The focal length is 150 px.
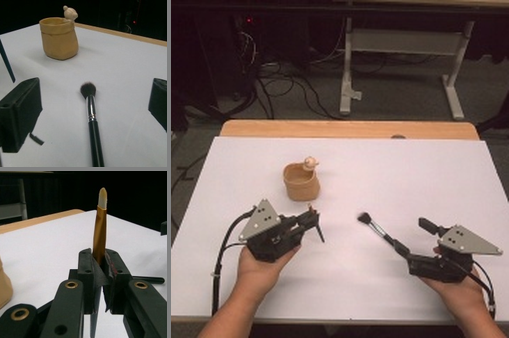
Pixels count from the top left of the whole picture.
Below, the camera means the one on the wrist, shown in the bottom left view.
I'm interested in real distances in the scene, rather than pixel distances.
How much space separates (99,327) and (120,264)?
144 mm

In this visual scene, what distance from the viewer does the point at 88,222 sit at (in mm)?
521

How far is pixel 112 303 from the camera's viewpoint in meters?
0.08

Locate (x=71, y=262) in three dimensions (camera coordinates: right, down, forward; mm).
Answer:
(-25, 17, 315)

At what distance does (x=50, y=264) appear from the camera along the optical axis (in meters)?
0.30

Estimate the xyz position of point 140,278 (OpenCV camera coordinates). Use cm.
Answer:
(10.5, 4.4, 27.7)

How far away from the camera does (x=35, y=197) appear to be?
2.04m

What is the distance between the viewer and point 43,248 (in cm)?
34.9

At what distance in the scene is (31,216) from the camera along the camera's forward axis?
2.08m

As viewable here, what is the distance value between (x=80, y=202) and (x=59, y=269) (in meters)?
1.35

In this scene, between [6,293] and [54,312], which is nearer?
[54,312]

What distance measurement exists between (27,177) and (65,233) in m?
0.91

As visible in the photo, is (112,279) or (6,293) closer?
(112,279)

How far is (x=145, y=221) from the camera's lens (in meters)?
1.15

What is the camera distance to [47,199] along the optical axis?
2.21 metres

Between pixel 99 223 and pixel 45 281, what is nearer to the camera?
pixel 99 223

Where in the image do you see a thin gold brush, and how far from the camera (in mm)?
[100, 226], 98 mm

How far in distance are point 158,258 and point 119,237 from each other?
123 millimetres
